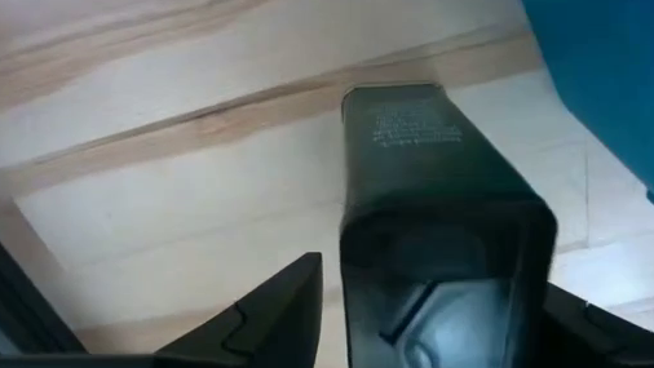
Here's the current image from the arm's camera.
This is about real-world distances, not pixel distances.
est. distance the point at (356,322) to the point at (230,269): 0.106m
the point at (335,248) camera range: 0.153m
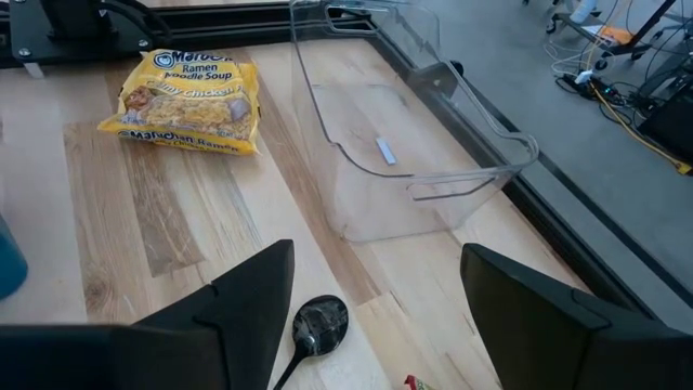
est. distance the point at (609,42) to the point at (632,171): 1.464m
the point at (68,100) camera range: 0.358m
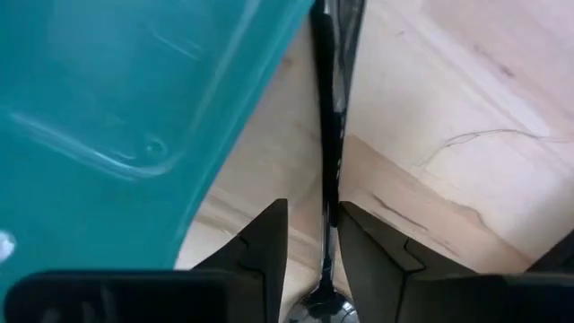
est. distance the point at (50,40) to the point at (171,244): 0.081m
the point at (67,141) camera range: 0.100m
